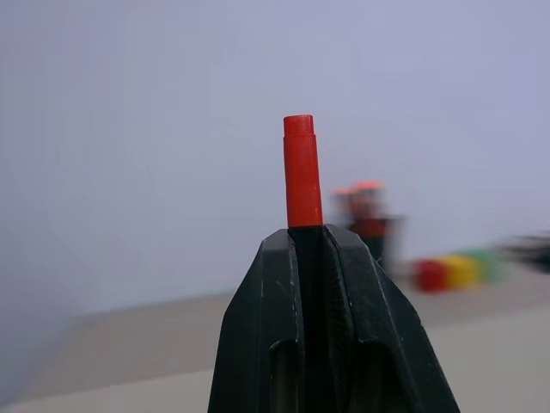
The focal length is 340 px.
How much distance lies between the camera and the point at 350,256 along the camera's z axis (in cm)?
7.4

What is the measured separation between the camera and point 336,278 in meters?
0.071

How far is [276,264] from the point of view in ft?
0.243

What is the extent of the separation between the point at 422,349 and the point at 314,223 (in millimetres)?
45

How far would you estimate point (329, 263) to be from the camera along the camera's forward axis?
3.13 inches

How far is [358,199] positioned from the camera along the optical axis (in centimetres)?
50.2

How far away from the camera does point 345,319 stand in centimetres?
6.2

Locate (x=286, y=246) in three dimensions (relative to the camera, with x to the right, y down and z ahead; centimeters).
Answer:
(0.3, 0.9, 8.3)

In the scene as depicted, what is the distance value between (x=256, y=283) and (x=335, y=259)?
0.018m

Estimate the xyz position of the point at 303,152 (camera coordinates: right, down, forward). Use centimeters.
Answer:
(0.8, -1.6, 10.0)

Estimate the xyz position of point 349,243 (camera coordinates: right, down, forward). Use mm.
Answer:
(18, 8, 80)

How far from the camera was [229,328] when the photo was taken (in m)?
0.064

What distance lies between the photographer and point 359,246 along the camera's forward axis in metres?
0.079

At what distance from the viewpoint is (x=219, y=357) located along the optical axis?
0.060 m
